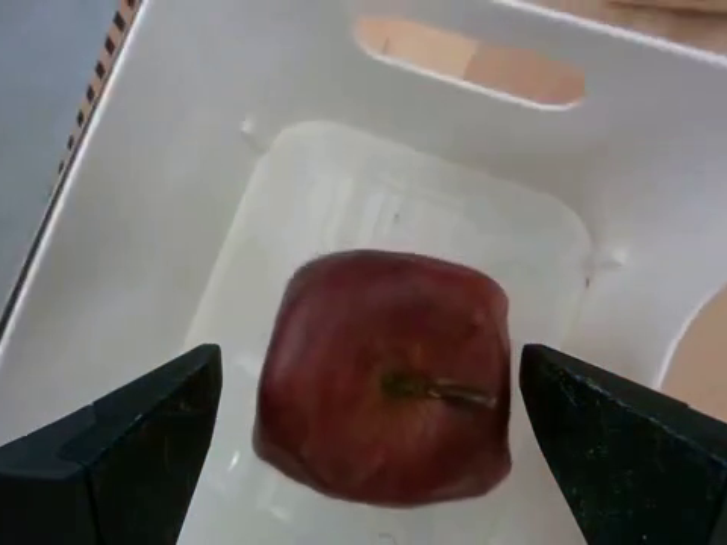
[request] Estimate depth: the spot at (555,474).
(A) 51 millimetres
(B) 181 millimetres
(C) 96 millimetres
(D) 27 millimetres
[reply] C
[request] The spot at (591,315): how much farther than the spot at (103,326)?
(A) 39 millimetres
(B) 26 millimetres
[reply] A
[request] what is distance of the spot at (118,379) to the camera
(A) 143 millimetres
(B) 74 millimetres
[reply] A
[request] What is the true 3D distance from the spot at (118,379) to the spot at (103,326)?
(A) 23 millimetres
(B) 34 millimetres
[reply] A
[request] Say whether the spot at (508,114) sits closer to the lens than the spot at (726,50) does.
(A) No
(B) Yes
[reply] B
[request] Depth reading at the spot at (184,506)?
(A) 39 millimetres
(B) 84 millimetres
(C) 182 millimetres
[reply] B
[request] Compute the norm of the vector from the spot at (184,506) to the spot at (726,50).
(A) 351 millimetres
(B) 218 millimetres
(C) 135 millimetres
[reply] B
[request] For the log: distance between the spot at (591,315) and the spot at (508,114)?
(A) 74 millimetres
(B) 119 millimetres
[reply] A
